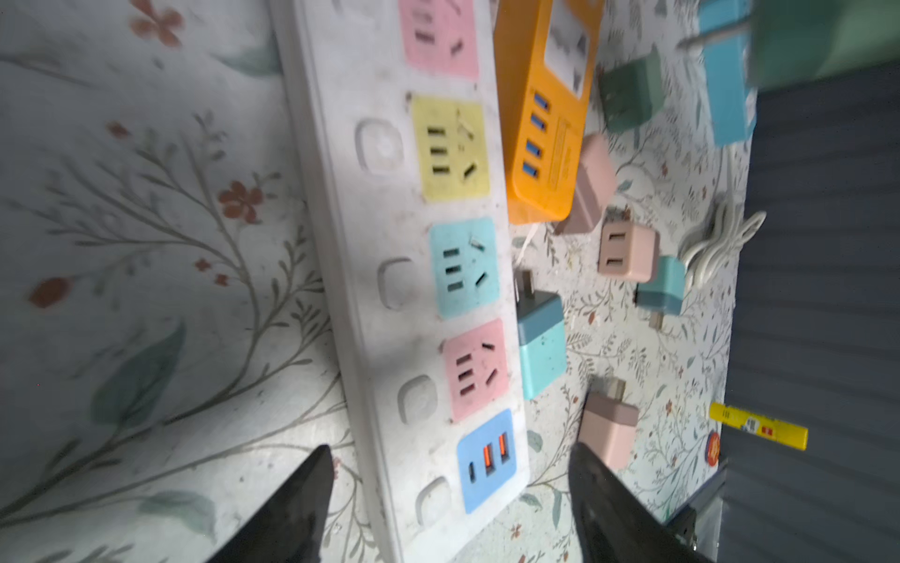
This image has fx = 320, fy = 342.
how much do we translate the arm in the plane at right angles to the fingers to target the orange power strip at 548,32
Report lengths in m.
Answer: Move 0.047 m to the right and 0.119 m up to align with the orange power strip at 548,32.
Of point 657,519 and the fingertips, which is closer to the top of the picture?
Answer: The fingertips are nearer the top of the picture than point 657,519.
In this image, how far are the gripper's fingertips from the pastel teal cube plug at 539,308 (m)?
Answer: Around 0.096 m, I'd say.
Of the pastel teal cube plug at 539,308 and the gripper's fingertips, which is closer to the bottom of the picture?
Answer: The gripper's fingertips are nearer the bottom of the picture than the pastel teal cube plug at 539,308.
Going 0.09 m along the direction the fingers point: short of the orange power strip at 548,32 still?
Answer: Yes.
